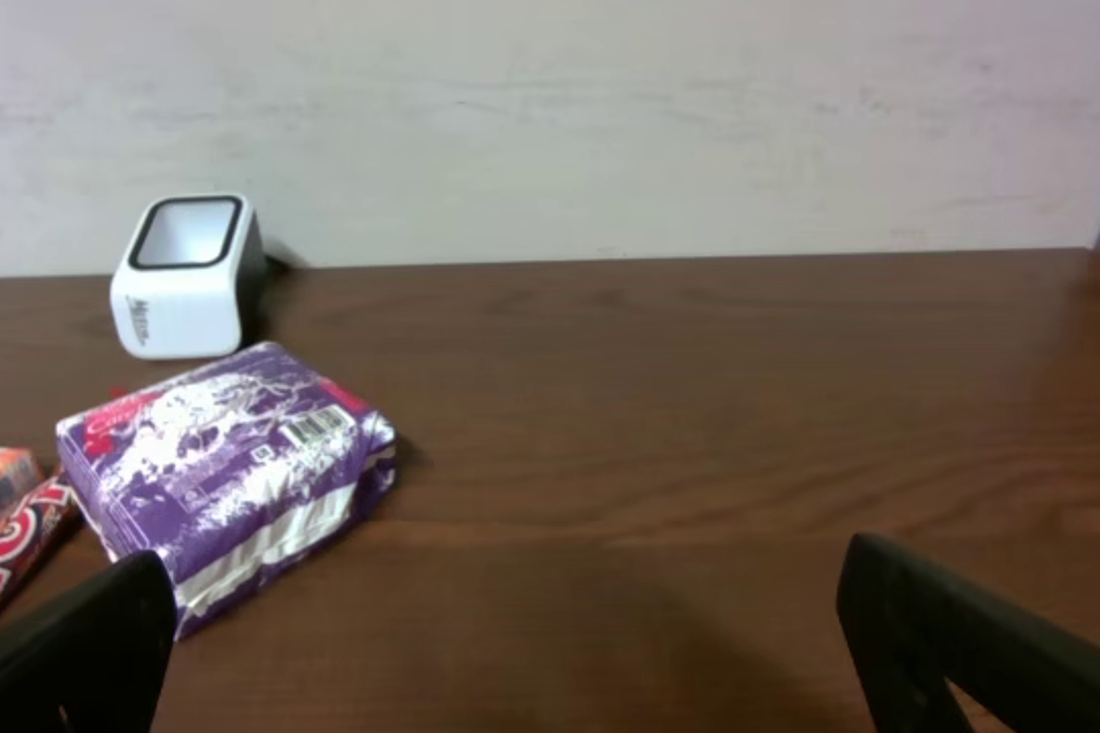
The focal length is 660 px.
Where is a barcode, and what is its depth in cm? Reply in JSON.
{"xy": [320, 424], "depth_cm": 30.8}
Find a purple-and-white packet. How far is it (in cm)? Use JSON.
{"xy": [229, 465], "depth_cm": 28.1}
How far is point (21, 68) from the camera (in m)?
0.525
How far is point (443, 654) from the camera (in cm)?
26.8
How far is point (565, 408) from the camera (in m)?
0.411
